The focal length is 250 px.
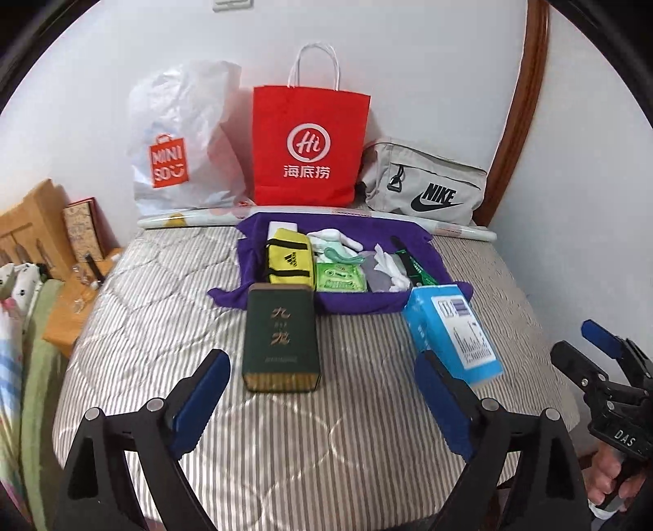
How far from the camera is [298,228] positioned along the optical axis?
18.65 inches

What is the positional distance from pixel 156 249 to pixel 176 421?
0.46 meters

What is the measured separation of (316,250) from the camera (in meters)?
0.41

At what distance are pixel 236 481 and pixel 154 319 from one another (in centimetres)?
25.4

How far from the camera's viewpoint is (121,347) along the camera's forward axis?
0.27m

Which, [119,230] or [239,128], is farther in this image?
[119,230]

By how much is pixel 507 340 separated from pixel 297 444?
0.39 metres

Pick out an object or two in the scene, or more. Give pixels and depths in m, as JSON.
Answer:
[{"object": "purple cloth", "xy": [351, 304], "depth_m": 0.347}]

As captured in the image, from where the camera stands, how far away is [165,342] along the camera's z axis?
29.0cm

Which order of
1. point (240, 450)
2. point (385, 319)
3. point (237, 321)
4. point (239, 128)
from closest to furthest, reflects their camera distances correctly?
point (240, 450) < point (237, 321) < point (385, 319) < point (239, 128)

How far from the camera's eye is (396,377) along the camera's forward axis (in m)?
0.30

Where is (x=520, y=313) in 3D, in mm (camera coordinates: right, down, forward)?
(430, 65, 417)

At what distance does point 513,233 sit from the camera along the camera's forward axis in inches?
24.15

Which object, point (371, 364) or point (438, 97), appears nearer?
point (371, 364)

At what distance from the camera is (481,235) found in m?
0.57

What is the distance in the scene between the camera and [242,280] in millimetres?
347

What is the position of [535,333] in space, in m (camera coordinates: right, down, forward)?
(0.448, 0.107, 0.379)

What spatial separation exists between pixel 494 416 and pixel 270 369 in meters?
0.20
